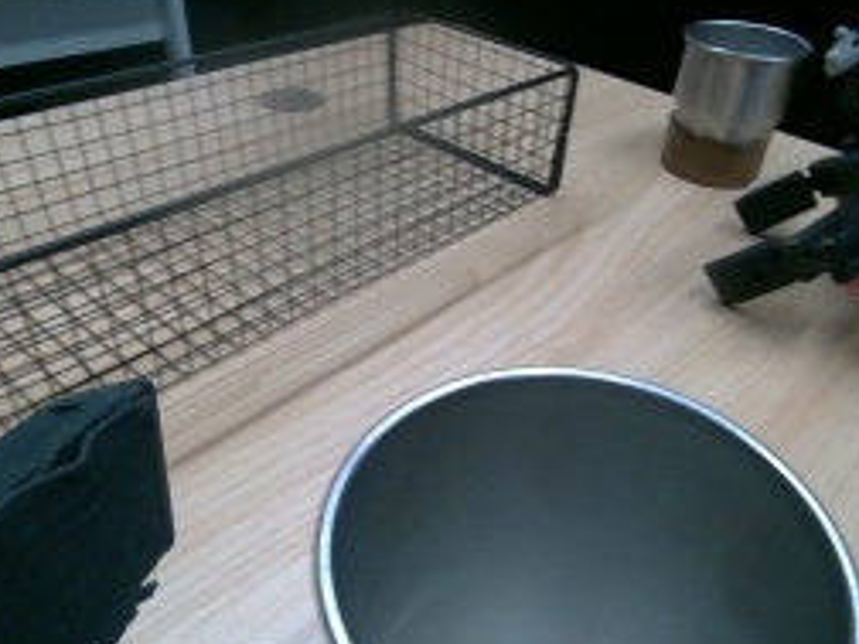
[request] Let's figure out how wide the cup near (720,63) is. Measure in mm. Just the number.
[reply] 63
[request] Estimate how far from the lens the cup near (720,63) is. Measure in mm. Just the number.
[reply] 433
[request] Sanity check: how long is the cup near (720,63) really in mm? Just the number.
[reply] 111
